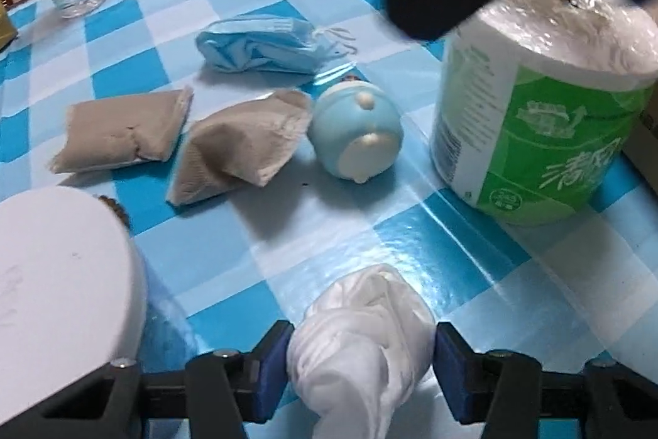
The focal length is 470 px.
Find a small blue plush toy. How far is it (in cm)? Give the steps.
Position in the image: (354, 131)
Endpoints: (328, 88), (382, 171)
Apparent span = sqrt((382 - 328)^2 + (171 - 88)^2) = 99 px
Physical span: about 4.7 cm
Distance from the camera = focal length * physical span / apparent span = 470 * 4.7 / 99 = 22.3 cm
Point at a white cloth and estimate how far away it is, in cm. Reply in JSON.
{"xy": [361, 350], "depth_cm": 11.6}
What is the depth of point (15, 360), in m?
0.109
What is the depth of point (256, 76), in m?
0.285
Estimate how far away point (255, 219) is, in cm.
22.3
